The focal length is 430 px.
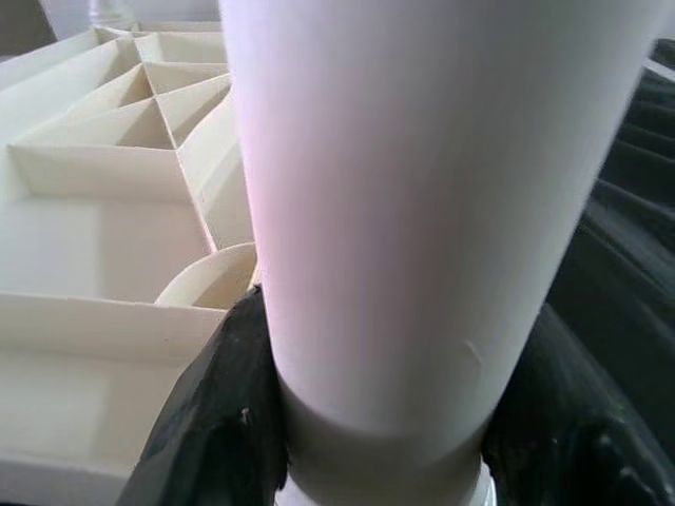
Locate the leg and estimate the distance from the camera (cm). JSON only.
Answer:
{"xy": [422, 190], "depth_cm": 4.9}

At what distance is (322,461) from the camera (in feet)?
0.22

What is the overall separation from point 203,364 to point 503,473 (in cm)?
4.8

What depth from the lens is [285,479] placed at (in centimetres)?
7.1

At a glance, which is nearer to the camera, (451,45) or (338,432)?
(451,45)

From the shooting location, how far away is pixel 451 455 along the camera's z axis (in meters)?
0.06

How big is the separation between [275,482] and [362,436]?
0.060 feet

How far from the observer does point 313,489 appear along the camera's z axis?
0.235 feet

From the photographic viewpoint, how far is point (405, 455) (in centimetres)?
6.2

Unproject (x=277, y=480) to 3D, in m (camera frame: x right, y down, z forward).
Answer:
(-0.010, 0.037, 0.068)

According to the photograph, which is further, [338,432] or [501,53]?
[338,432]

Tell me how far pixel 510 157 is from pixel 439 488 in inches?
2.07

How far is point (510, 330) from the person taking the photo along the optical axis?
2.17 inches

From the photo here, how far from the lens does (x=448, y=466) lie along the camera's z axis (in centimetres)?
6.5

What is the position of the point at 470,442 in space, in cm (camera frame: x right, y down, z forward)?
(2.0, 2.9, 6.4)

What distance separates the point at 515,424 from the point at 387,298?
1.15 inches

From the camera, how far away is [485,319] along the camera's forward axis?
2.06 inches
